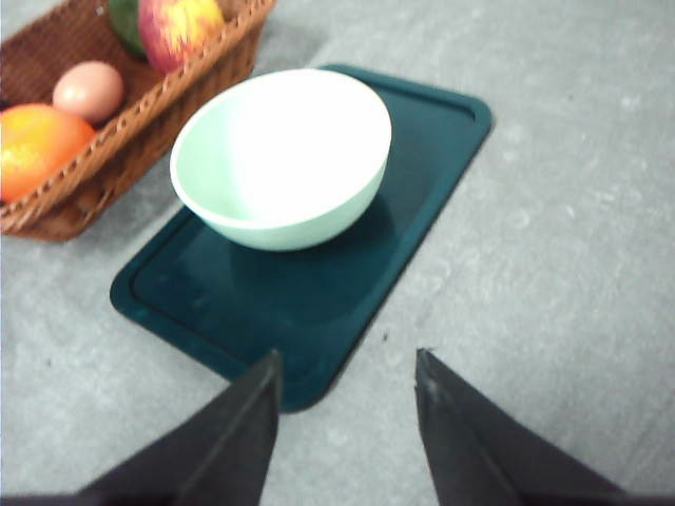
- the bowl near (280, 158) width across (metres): 0.130
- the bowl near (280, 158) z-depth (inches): 13.5
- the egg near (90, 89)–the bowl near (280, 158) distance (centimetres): 16.7
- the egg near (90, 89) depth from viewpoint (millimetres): 374
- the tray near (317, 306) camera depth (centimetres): 28.7
